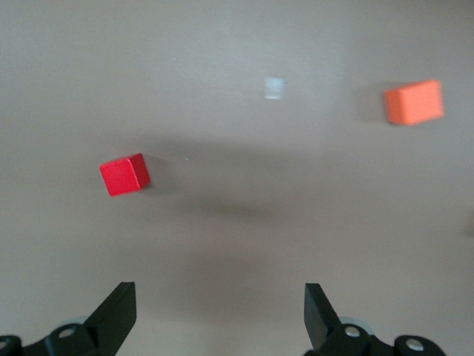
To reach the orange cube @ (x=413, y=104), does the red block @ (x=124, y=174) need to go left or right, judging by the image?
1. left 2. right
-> 2.
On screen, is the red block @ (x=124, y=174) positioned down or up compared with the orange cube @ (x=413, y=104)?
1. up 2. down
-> 2.
